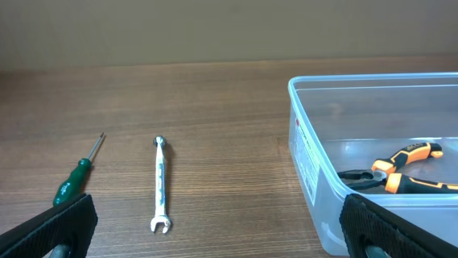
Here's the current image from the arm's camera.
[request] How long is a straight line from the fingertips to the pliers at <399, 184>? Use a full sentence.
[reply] The distance separating the pliers at <399, 184> from the fingertips is 10.6 in.
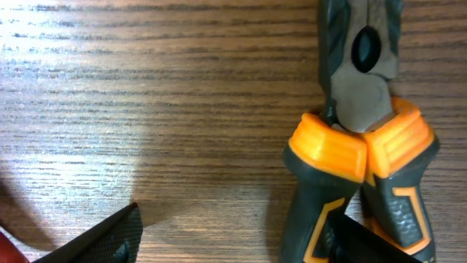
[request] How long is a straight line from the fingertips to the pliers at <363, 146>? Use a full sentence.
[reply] The distance separating the pliers at <363, 146> from the fingertips is 2.2 in.
